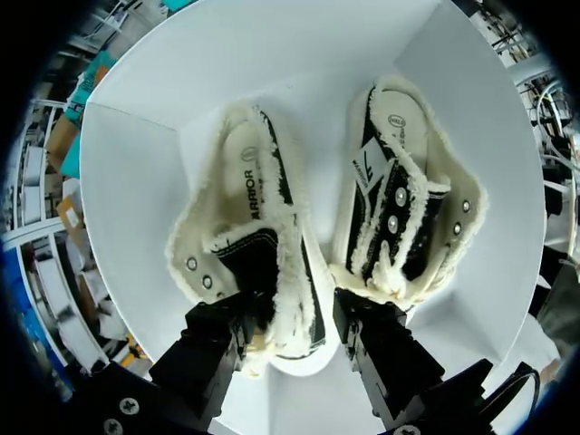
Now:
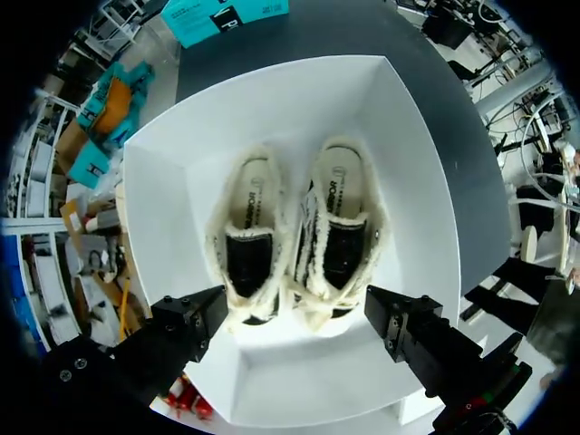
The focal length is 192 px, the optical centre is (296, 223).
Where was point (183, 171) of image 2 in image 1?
[174, 135]
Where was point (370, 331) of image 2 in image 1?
[421, 324]
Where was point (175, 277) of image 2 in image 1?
[168, 290]
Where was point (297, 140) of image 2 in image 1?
[331, 82]
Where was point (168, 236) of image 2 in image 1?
[151, 227]
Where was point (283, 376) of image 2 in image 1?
[322, 387]
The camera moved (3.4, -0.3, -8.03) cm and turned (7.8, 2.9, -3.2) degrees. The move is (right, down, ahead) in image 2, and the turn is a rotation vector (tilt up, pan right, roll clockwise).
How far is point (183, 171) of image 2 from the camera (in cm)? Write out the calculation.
Same point in image 1: (174, 135)
Lens distortion: too large to triangulate
Depth by eye ≈ 25.0 cm
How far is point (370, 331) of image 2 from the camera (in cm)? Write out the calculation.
Same point in image 1: (421, 324)
Lens distortion: too large to triangulate
Depth by eye ≈ 26.3 cm
